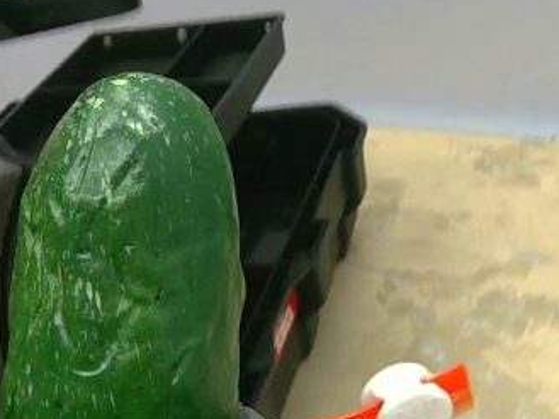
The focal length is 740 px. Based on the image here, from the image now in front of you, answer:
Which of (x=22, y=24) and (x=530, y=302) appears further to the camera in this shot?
(x=530, y=302)

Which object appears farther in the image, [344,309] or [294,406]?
[344,309]

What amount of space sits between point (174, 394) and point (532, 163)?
560 millimetres

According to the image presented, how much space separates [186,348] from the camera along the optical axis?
0.375ft

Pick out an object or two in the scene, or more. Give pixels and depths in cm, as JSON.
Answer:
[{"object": "green cucumber", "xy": [124, 294], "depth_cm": 11.1}]

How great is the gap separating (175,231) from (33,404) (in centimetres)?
3.5

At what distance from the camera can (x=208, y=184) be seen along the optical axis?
0.121 m

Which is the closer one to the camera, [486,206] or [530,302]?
[530,302]

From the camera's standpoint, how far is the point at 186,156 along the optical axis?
11.8 cm

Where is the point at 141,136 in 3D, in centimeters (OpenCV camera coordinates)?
(-2.2, -1.2, 11.5)

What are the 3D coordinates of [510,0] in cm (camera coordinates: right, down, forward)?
(17.4, -16.1, 61.7)

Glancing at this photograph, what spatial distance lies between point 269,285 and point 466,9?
1.105 feet

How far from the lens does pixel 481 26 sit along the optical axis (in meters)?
0.642

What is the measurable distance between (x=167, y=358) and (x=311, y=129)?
456 mm

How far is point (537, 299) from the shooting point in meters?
0.513

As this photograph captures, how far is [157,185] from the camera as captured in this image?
11.4 cm

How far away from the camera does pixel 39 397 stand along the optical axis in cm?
10.9

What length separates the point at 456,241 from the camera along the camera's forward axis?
57.6 cm
